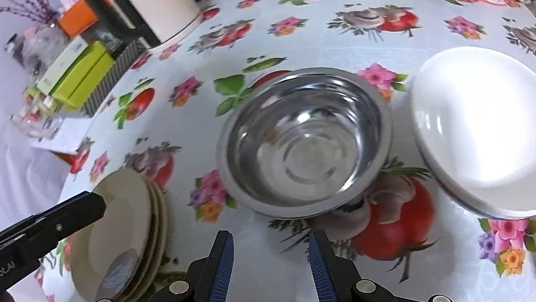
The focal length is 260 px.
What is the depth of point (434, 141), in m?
0.112
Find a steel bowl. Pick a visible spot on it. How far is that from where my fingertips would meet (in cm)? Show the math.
Where the fingertips would meet: pixel (270, 241), depth ≈ 12.9 cm
Steel bowl: pixel (303, 145), depth ≈ 21.7 cm
Forward = object depth - fingertip depth = 21.7 - 12.9 = 8.8 cm
Right of the fingertips ≈ 2.8 cm
Down from the fingertips ≈ -5.7 cm
Straight-line distance = √(forward² + right² + down²) = √(8.8² + 2.8² + (-5.7)²) = 10.9 cm
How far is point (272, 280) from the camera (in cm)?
17.3
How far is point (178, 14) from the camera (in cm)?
41.3
